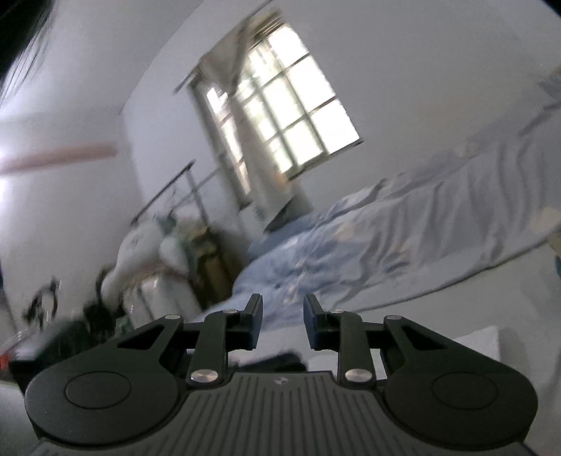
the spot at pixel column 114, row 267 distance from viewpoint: 1.52 m
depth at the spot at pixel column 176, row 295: 1.41 m
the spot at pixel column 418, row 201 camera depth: 0.77 m
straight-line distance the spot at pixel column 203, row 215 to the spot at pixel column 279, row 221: 0.54 m
